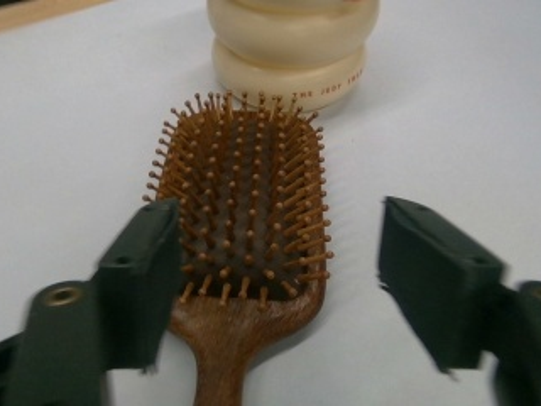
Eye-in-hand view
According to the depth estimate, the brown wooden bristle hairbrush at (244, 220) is 165 millimetres from the camera.
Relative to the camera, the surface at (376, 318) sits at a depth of 169 millimetres.
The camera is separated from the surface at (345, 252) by 188 millimetres.
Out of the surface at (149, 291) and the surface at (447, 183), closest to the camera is the surface at (149, 291).
